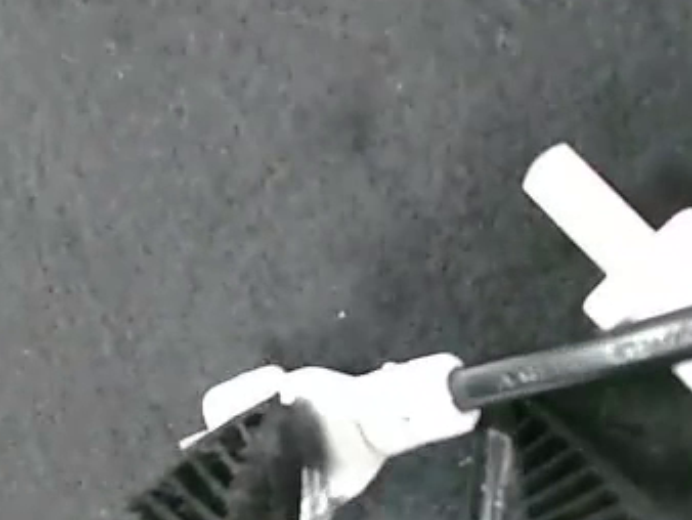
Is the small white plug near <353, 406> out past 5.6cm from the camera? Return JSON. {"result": true}
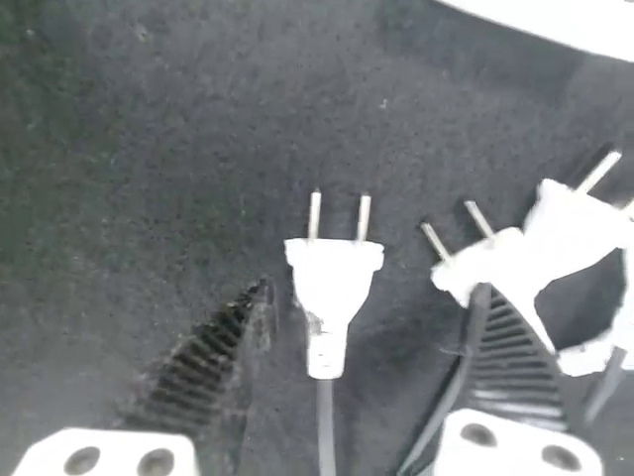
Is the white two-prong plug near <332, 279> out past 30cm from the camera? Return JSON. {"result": false}
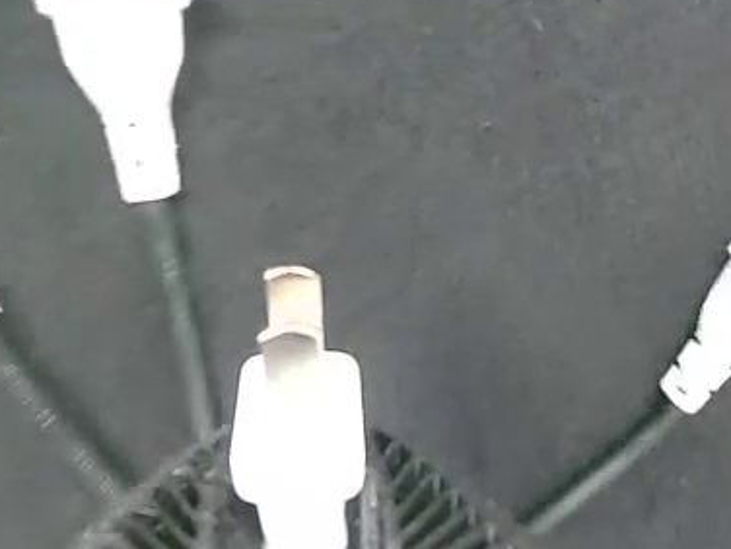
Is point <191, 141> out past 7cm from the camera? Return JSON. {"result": true}
